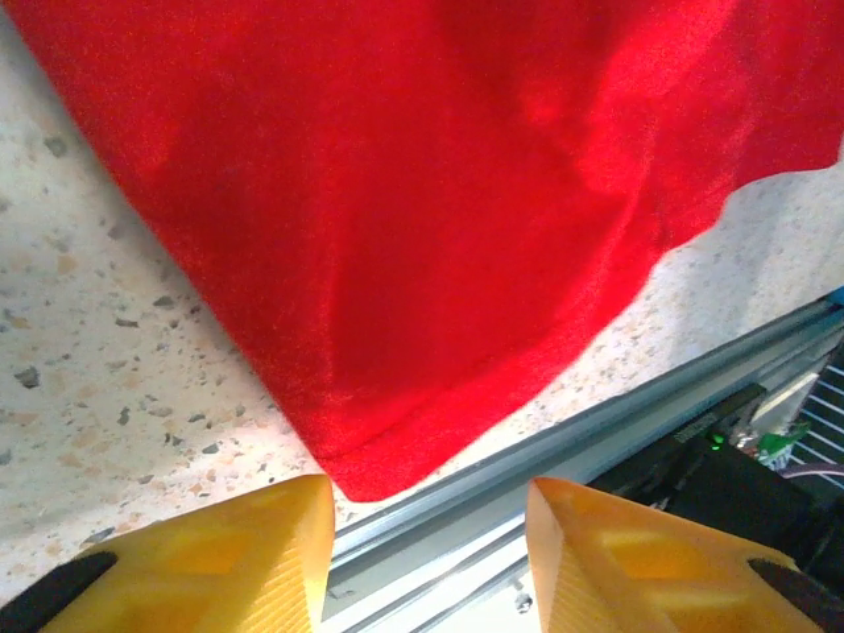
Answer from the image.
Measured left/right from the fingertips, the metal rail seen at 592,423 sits 81 millimetres right.
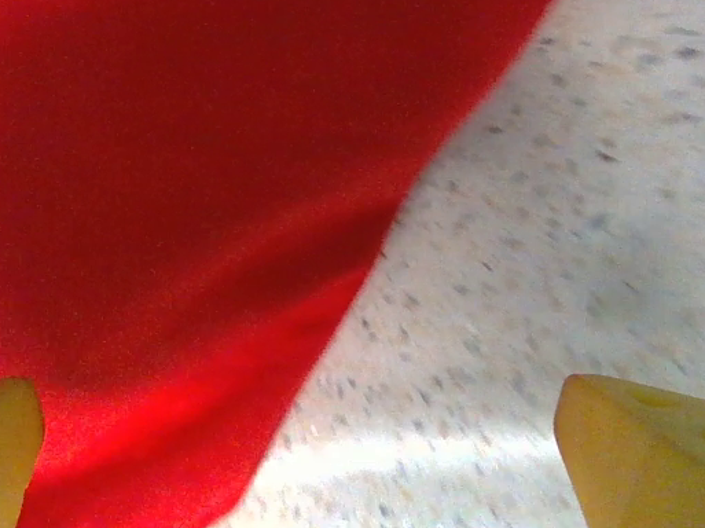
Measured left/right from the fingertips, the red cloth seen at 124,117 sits 42 millimetres left.
